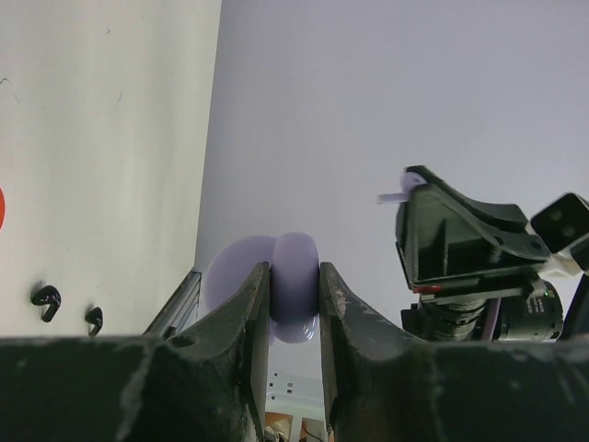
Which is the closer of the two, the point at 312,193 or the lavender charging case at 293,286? The lavender charging case at 293,286 is closer to the camera.
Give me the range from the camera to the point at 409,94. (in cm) About 73.6 cm from the camera.
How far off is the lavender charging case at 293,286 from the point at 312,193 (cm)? Best guess: 65.3 cm.
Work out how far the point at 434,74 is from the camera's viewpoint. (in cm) 72.7 cm, roughly.
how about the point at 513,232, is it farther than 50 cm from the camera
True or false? false
